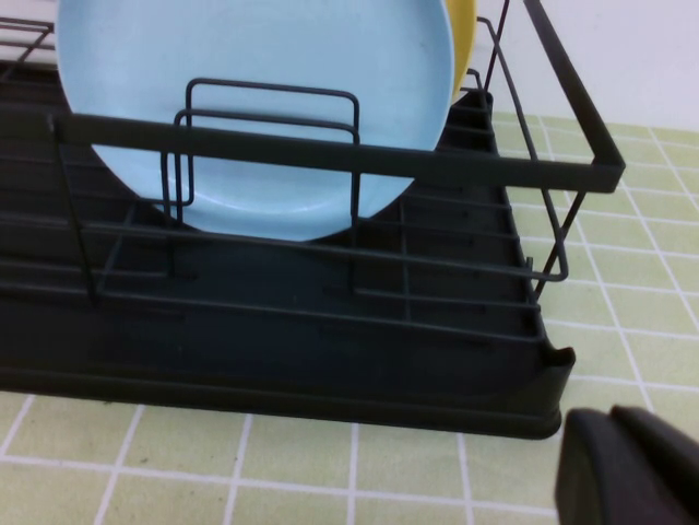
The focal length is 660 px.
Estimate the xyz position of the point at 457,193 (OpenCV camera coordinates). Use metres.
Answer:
(0.070, -0.054, 0.426)

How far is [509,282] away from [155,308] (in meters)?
0.187

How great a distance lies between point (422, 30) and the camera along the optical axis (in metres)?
0.322

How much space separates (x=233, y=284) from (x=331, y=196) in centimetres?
7.4

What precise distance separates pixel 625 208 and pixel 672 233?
0.033m

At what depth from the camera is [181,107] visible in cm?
34.8

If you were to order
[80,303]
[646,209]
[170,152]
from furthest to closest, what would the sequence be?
[646,209] → [80,303] → [170,152]

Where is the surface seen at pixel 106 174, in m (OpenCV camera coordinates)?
(-0.144, -0.061, 0.398)

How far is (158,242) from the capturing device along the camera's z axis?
0.358 metres

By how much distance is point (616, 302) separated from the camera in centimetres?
37.5

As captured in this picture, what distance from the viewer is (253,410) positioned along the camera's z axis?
0.950ft

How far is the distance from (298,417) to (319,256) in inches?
4.04

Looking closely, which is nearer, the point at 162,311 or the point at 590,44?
the point at 162,311

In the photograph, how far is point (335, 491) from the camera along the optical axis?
0.876 ft

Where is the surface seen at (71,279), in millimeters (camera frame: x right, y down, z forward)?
(-137, 1, 332)

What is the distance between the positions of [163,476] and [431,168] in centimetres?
15.8

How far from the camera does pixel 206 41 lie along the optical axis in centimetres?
33.0

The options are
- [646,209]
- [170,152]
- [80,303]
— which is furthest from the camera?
[646,209]

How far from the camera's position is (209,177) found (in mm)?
365

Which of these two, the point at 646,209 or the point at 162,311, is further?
the point at 646,209

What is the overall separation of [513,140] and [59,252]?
0.326 meters

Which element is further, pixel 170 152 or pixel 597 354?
pixel 597 354

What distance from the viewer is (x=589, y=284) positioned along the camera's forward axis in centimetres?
38.4
